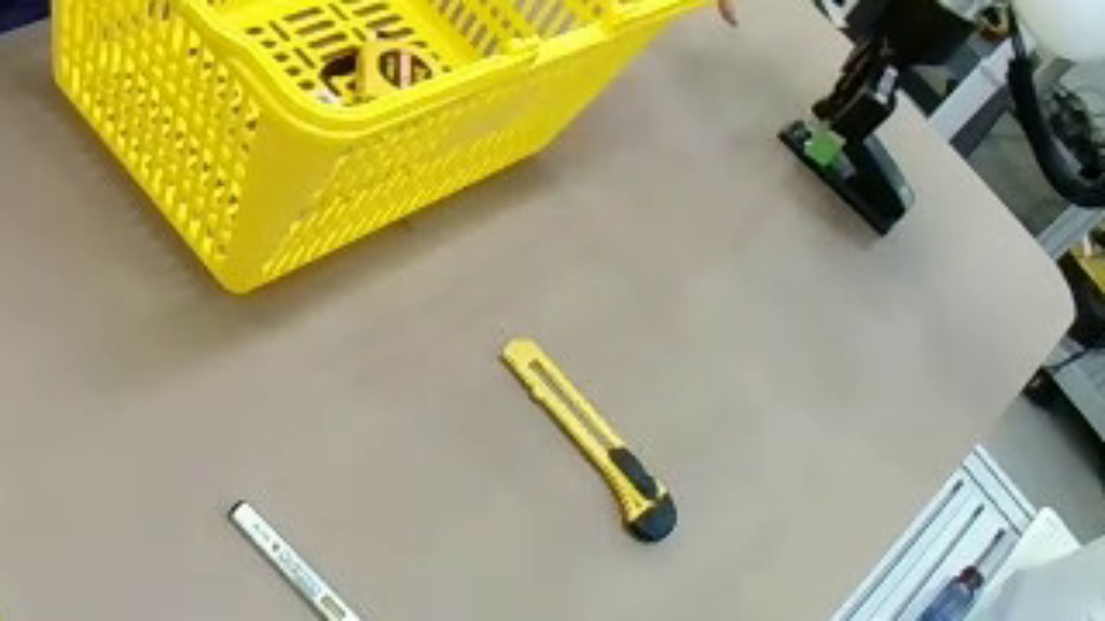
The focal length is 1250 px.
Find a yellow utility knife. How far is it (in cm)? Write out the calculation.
Pixel: (650, 515)
Endpoints: (521, 338), (665, 536)
Apparent size = √((665 − 521)² + (536 − 338)²) = 245 px
Physical size ≈ 14.5 cm
Distance = focal length × physical size ÷ apparent size = 1250 × 14.5 ÷ 245 = 74.0 cm
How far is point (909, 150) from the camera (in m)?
1.04
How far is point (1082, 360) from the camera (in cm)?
237.2
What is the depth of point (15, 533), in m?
0.57
